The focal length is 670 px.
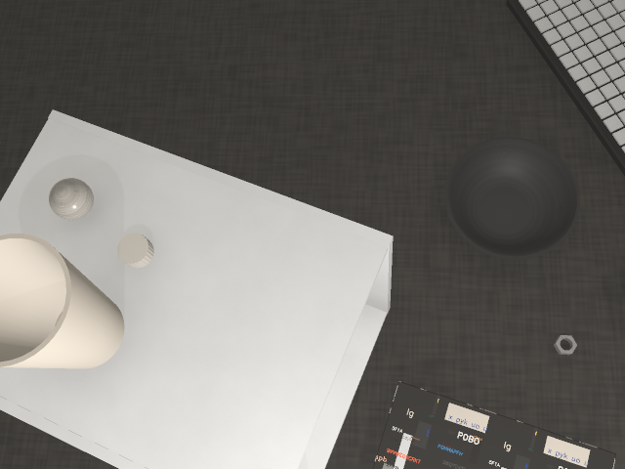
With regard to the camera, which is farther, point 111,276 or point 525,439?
point 525,439

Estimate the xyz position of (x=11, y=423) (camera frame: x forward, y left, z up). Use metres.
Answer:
(0.751, 0.340, -0.213)

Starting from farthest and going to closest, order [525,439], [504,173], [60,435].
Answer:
[504,173] > [525,439] > [60,435]

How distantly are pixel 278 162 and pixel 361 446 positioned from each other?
344 millimetres

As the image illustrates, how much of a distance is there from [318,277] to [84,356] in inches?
6.74

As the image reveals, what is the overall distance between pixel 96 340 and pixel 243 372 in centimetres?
10.4

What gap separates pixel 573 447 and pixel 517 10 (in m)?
0.52

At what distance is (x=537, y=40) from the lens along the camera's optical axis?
815mm

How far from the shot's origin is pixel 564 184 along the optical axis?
735 millimetres

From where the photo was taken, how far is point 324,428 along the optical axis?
0.71m

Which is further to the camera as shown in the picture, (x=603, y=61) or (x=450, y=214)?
(x=603, y=61)

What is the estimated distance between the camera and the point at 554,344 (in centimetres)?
71.3

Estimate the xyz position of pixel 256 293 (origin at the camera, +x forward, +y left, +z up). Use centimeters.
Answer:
(49.4, 4.2, -4.4)

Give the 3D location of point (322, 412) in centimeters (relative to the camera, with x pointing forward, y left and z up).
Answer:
(71.1, -1.1, -19.0)

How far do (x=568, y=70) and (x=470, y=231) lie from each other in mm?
235

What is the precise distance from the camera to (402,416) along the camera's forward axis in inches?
25.22

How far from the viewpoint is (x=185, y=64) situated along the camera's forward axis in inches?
34.32

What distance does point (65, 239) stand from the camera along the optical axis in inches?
20.59

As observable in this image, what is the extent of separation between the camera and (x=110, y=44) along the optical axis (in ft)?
2.93

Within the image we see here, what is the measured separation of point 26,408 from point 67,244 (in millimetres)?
125

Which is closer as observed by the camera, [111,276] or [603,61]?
[111,276]

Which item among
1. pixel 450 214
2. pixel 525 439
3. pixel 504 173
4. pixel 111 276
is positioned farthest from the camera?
pixel 504 173

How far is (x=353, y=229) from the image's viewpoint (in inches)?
19.72
